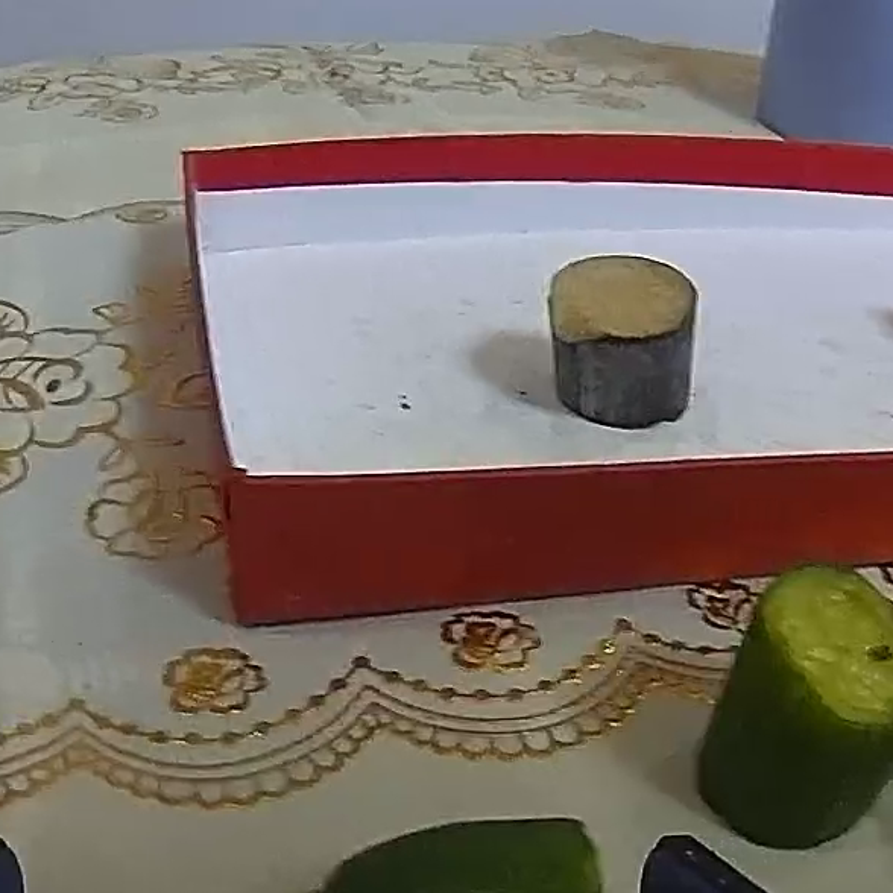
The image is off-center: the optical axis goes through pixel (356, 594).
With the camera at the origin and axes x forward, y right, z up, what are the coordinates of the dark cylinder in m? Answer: (0.254, 0.068, 0.062)
